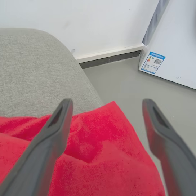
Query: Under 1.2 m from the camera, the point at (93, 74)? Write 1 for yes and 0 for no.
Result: 1
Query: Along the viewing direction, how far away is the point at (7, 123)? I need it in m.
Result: The depth is 0.183 m.
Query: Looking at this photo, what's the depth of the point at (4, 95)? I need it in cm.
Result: That's 22.4 cm.
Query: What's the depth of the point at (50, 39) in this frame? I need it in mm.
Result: Approximately 340 mm.
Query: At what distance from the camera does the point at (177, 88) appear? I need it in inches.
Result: Looks like 32.7 in.
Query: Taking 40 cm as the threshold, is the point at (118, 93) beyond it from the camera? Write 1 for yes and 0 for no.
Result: 1
